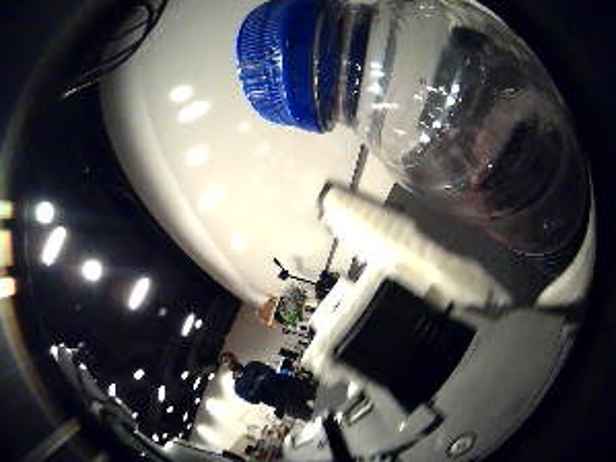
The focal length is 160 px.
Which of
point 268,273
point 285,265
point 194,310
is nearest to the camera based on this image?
point 285,265

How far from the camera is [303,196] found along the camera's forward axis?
0.735 m

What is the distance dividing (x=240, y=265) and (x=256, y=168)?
1620mm

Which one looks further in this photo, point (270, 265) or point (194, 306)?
point (194, 306)

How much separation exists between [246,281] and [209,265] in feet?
3.608

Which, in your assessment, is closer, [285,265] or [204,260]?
[285,265]

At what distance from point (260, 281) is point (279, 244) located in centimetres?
135.3

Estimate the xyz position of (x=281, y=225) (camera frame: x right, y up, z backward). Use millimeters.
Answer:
(-167, 32, -975)

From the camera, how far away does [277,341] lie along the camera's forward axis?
16.366ft

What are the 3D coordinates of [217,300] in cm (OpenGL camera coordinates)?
(-311.2, -237.6, -468.4)

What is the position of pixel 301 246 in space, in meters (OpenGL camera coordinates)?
(-0.043, -0.107, -1.082)

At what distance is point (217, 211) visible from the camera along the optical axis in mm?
1119

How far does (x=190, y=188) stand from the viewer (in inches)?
39.80

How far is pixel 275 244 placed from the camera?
1.189m

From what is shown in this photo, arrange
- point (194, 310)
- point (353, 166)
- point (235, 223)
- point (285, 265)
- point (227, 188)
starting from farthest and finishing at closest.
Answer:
point (194, 310) → point (285, 265) → point (235, 223) → point (227, 188) → point (353, 166)

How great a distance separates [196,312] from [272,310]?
3.356m

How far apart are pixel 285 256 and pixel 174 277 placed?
146.03 inches

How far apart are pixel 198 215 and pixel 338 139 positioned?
1410 millimetres

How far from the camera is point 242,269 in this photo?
6.859ft

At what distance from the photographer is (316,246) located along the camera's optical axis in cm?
102.4

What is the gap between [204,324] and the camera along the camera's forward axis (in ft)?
13.567

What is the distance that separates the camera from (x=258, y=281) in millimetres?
2284
